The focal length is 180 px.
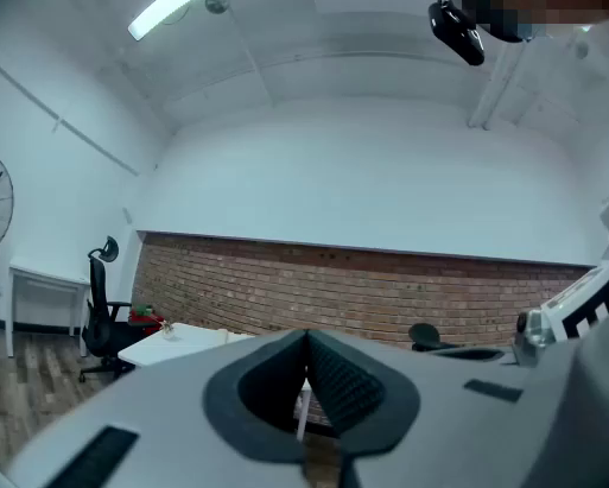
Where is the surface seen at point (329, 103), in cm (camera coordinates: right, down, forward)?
(25.7, -143.6, 155.5)

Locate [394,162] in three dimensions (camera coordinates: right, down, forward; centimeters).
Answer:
(69.2, -62.8, 122.4)

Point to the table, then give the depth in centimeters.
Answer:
(178, 343), 66.3 centimeters

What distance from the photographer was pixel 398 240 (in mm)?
1084

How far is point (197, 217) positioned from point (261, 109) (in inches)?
56.42

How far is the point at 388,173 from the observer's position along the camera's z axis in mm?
1210

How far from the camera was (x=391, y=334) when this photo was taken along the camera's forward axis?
3.456ft

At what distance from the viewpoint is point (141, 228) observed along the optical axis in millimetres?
1703

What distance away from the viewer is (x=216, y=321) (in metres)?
1.333

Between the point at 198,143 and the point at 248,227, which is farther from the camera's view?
the point at 198,143

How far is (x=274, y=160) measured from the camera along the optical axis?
4.840 ft

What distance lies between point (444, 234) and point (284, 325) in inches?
50.02

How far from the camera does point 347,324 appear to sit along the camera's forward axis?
1.134 m

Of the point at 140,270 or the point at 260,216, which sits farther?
the point at 140,270

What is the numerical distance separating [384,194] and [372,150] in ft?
1.365

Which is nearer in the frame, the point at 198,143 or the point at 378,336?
the point at 378,336

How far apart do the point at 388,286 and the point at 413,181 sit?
2.567ft

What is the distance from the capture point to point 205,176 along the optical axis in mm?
1642
